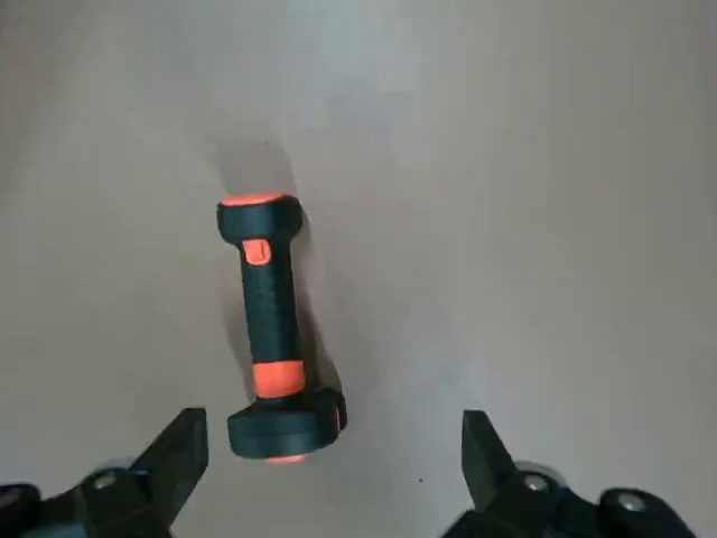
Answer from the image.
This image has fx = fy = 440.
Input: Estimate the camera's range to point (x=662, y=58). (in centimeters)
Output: 30.1 cm.
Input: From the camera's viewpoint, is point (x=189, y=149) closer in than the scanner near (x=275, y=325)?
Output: No.
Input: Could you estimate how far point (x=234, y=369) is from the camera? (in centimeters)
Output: 34.1 cm.
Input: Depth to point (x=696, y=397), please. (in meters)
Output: 0.343 m.
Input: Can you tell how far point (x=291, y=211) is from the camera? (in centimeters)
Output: 27.3 cm.
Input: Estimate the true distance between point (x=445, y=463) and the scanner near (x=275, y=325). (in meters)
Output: 0.192 m.
